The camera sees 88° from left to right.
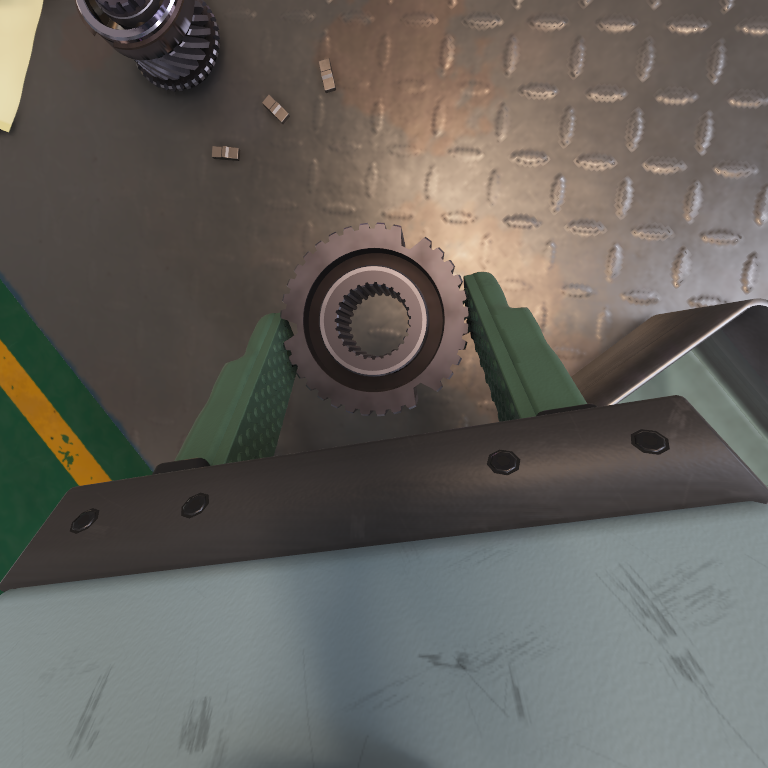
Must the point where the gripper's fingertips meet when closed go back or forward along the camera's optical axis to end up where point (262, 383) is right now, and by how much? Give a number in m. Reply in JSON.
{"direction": "back", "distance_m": 0.032}

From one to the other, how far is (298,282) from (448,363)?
0.06 meters

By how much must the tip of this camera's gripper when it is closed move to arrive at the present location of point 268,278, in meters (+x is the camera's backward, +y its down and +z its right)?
(-0.127, -0.049, -0.078)

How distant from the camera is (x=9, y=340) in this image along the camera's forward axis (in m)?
1.02

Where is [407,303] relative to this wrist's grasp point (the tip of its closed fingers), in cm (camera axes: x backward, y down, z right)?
(1.7, -0.2, 1.1)

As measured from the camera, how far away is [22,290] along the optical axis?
30.0cm

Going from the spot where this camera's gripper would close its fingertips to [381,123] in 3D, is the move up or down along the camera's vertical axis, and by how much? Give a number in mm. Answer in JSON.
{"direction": "up", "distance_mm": 146}

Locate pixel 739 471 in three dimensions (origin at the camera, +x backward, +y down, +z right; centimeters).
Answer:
(-5.1, 1.1, 4.6)

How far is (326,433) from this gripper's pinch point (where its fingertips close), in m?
0.15

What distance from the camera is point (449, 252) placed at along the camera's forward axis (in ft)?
0.86

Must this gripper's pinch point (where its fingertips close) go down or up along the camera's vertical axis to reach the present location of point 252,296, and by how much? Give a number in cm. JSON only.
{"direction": "up", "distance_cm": 3.6}

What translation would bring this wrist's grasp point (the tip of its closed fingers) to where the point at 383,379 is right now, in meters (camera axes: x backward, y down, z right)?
(0.009, 0.024, 0.002)

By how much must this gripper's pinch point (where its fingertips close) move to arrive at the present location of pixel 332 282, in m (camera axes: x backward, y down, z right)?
(0.010, -0.011, -0.016)

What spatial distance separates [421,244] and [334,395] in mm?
59

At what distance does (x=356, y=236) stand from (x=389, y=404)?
58mm

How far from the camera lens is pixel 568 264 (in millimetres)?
255

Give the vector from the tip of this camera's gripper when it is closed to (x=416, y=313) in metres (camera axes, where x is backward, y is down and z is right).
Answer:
(0.017, 0.002, 0.014)

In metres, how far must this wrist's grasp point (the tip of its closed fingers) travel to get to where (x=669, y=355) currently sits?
0.14

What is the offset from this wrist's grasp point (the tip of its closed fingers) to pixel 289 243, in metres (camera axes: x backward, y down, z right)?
(-0.124, -0.072, -0.063)

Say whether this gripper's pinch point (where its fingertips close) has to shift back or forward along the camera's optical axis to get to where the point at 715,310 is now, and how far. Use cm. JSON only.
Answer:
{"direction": "forward", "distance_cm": 3.8}
